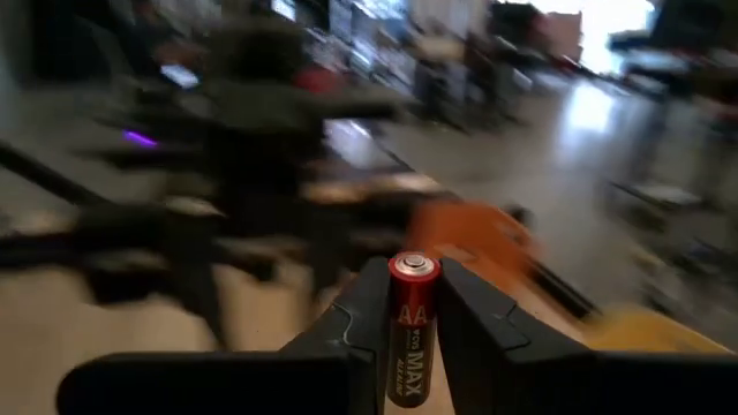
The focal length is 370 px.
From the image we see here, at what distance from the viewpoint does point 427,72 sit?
4317 mm

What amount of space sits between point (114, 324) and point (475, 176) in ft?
10.180

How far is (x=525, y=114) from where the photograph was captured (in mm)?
4687

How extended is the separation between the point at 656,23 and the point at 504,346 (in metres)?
3.500

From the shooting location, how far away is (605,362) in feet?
0.122

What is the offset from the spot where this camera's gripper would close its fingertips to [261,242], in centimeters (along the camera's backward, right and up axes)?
(-10.1, -7.3, 0.0)

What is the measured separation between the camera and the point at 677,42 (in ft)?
8.203

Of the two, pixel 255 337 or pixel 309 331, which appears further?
pixel 255 337

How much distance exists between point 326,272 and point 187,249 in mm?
74

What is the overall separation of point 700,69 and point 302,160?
10.593ft

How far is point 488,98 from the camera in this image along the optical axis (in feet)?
14.498

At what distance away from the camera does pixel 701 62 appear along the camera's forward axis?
239.8cm

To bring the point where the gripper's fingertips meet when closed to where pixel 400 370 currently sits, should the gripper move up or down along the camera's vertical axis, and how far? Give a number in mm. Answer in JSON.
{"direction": "down", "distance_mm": 26}

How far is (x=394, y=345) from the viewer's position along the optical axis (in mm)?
101

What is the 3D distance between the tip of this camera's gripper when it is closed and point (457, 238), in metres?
0.472

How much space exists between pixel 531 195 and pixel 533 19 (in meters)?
2.294

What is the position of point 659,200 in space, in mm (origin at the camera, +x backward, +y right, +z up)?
(-2618, 2033, 74)

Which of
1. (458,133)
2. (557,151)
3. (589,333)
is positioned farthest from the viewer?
(458,133)

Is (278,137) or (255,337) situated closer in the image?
(278,137)

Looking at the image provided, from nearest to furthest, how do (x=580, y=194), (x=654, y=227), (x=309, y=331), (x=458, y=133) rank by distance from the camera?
1. (x=309, y=331)
2. (x=654, y=227)
3. (x=580, y=194)
4. (x=458, y=133)

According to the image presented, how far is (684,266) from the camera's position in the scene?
2.051m

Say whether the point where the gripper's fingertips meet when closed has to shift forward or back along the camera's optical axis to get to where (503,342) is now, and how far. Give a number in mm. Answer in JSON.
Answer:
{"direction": "back", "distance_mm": 49}

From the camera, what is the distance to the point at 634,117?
12.781 feet

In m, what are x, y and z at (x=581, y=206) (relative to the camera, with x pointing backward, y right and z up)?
(-2.758, 1.559, 0.026)

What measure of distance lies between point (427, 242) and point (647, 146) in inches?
128.33

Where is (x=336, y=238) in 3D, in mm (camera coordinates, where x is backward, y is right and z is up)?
(-212, -20, -16)

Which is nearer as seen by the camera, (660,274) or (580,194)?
(660,274)
